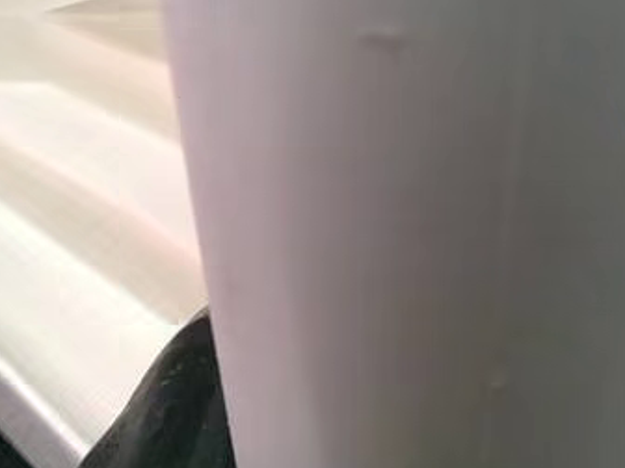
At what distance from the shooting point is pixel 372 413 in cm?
5.2

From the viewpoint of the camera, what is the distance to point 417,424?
5.2 cm

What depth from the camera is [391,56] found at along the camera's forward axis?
4.4 cm

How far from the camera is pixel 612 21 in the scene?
0.132ft

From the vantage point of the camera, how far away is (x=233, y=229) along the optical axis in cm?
5.4

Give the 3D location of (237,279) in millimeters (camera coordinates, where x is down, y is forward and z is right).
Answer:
(3, 55, -5)

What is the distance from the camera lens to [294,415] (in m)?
0.054

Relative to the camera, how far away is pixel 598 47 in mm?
41

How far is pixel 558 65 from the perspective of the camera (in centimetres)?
4.2

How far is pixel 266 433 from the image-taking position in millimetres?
56
